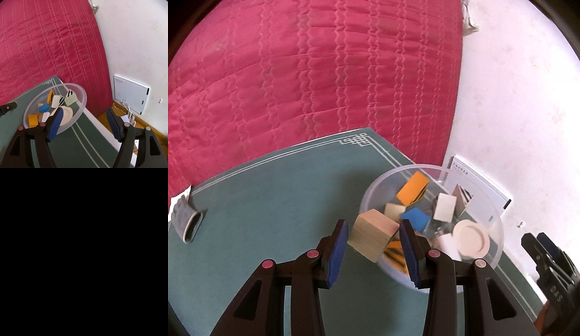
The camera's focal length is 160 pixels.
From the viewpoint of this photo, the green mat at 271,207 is 23.9 centimeters away.
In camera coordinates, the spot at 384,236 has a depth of 10.7 centimeters.
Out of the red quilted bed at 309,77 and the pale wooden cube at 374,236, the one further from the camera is the red quilted bed.
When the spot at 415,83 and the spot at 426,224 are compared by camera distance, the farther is the spot at 415,83.
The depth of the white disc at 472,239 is 18.6 centimeters.
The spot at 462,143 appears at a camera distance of 74.0 centimeters.
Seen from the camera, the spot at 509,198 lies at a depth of 55.3 centimeters.
